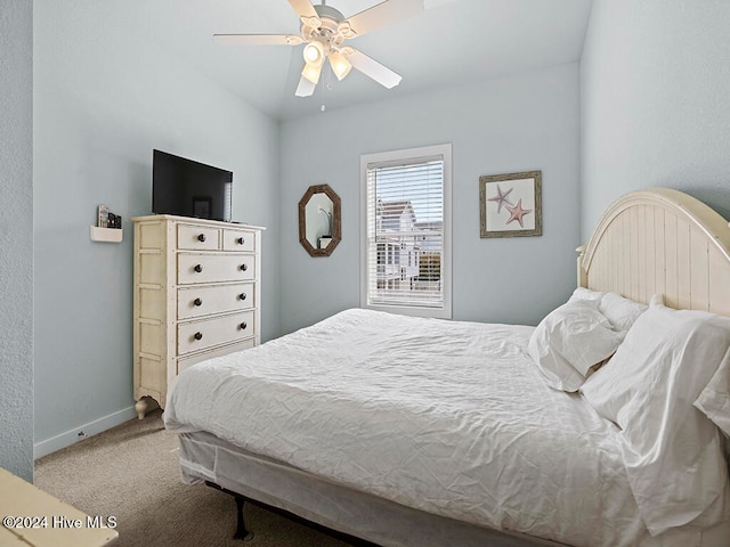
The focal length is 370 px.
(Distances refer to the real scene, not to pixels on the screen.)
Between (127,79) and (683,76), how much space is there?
3.16m

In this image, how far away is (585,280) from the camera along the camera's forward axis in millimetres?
2342

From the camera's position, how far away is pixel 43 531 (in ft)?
1.81

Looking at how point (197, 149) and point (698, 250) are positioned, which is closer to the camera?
point (698, 250)

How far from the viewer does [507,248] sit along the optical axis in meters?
3.23

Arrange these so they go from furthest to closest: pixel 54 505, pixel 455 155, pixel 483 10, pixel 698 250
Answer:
pixel 455 155
pixel 483 10
pixel 698 250
pixel 54 505

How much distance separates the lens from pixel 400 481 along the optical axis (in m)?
1.07

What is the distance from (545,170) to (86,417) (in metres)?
3.86

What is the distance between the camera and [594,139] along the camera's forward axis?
7.93ft

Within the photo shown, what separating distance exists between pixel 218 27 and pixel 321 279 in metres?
2.40

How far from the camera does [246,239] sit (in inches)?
123

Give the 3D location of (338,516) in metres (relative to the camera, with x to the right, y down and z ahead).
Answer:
(-0.09, 0.83, 1.25)

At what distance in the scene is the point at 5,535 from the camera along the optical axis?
1.78 feet

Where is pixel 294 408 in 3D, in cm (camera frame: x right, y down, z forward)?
(-25, 47, 128)

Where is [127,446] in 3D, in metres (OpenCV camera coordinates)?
(-1.48, 1.07, 2.28)

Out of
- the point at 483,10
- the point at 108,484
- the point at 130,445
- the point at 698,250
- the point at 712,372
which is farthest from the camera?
the point at 483,10

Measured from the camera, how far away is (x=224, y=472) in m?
1.47

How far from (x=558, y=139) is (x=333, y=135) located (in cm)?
215

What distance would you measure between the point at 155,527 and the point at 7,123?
5.32 ft

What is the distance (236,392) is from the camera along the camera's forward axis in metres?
1.41

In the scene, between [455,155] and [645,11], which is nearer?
[645,11]

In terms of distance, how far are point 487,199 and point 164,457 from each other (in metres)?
3.06

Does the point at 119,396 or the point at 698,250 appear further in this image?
the point at 119,396
